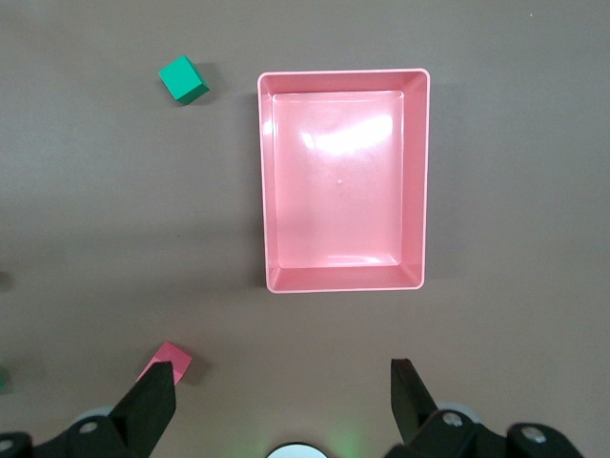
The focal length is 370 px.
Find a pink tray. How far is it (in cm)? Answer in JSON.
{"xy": [344, 134], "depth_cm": 61.9}
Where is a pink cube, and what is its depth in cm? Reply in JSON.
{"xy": [170, 353], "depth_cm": 66.4}
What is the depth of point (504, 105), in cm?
61.1
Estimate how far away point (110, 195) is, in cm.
63.7
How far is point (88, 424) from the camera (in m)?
0.104
